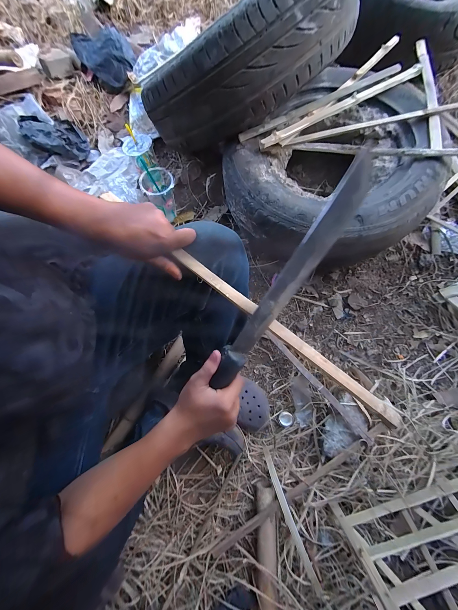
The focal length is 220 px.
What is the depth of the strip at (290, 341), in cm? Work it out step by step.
Edges: (177, 251), (401, 425)
True span ≈ 38.5 cm
Span in the image = √((401 − 177)² + (425 − 251)²) = 284 px
Distance = focal length × true span / span in the image = 220 × 38.5 / 284 = 29.8 cm
